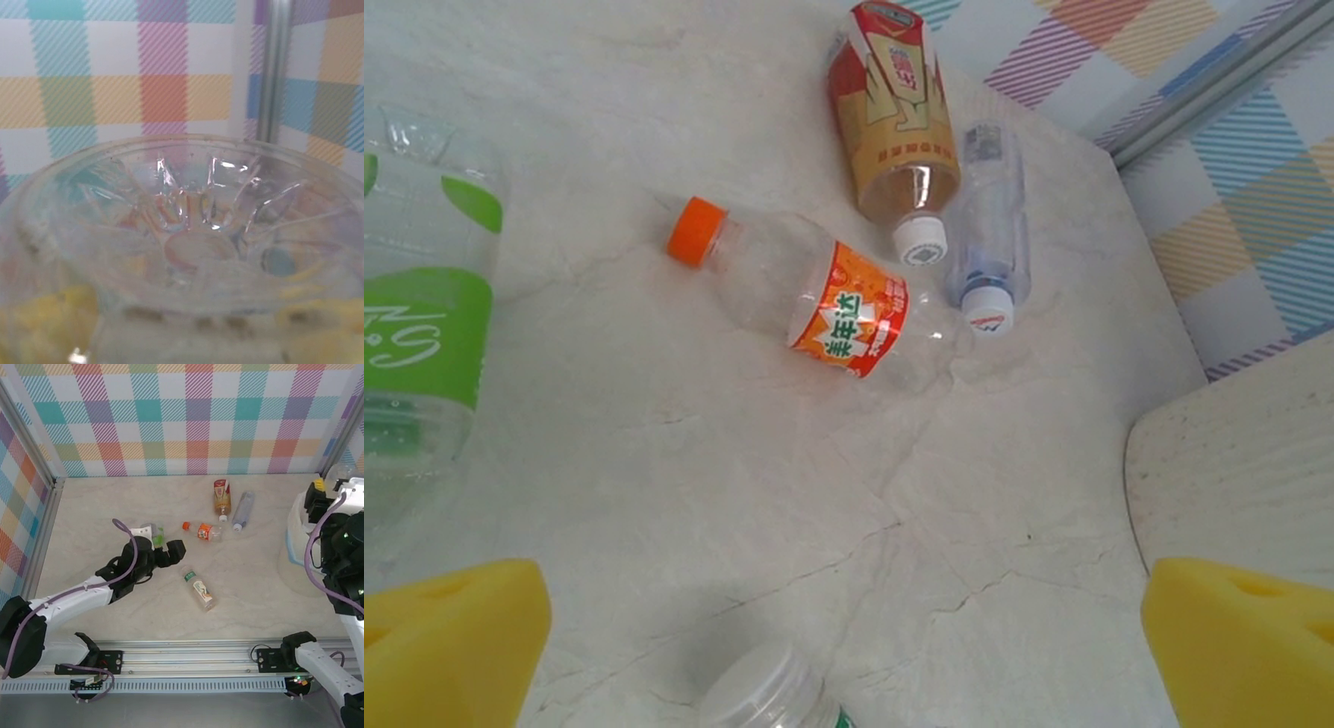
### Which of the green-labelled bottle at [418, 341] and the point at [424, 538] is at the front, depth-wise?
the green-labelled bottle at [418, 341]

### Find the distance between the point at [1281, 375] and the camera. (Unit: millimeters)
372 millimeters

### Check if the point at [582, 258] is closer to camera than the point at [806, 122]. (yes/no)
yes

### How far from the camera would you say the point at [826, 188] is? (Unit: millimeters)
379 millimeters

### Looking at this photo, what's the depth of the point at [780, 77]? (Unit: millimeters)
398 millimeters

